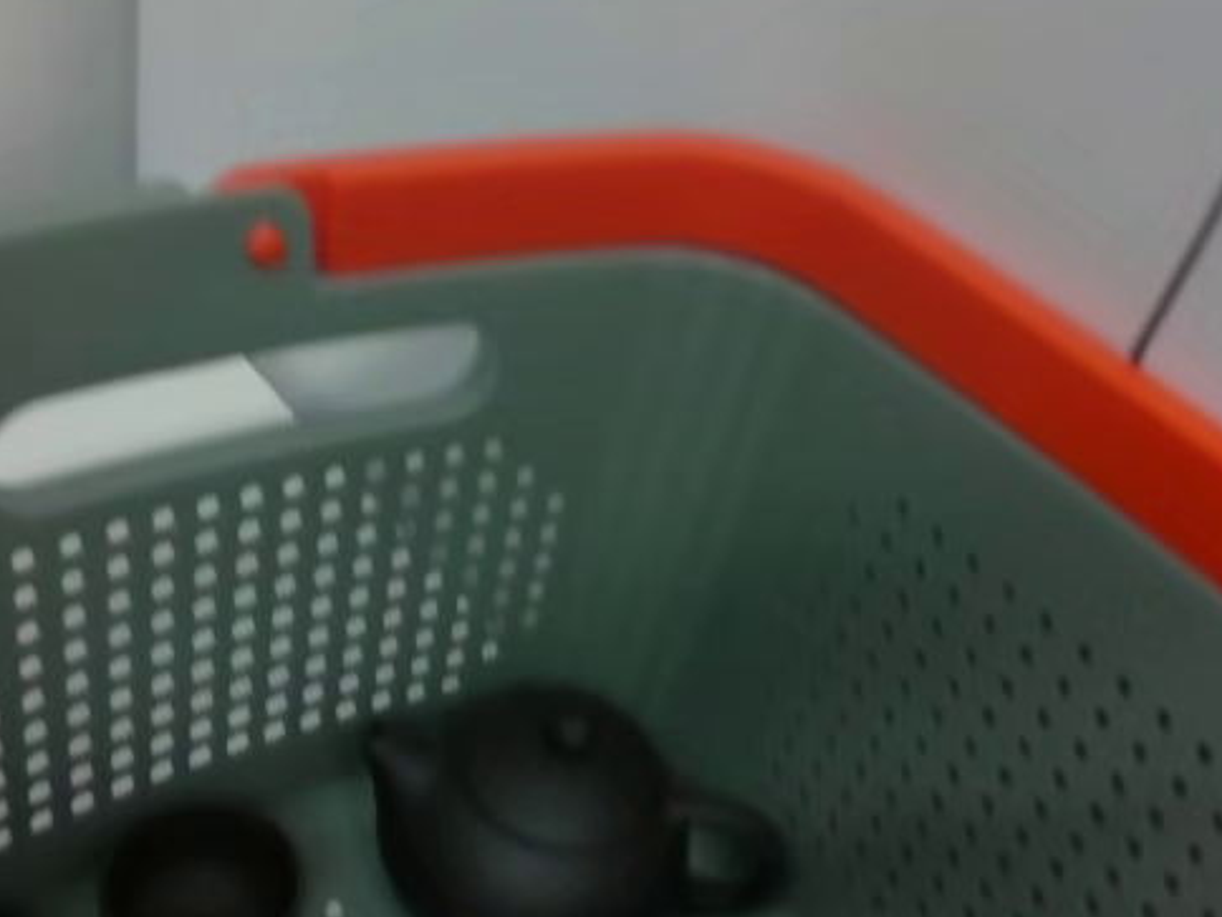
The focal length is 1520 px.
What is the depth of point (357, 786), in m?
0.43
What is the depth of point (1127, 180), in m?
0.29
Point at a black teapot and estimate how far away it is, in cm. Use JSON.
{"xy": [536, 829], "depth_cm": 38.0}
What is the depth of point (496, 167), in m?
0.32
